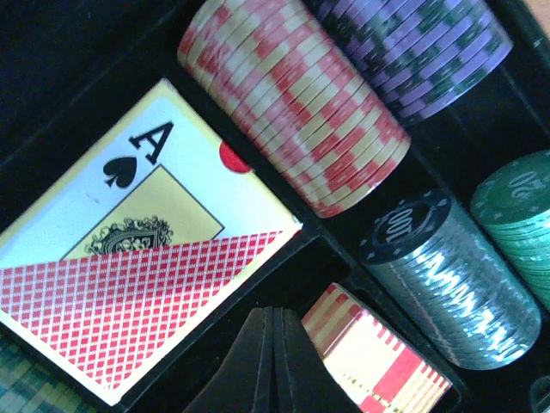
* **camera-to-pixel (400,359) distance:** 11.8 cm
* **pixel (401,84) to pixel (233,389) dist:** 9.8 cm
* **measured depth of pixel (233,389):** 5.4 cm
* **Euclidean distance pixel (180,27) to pixel (127,292):** 8.4 cm
* **viewer distance to pixel (290,241):** 12.1 cm
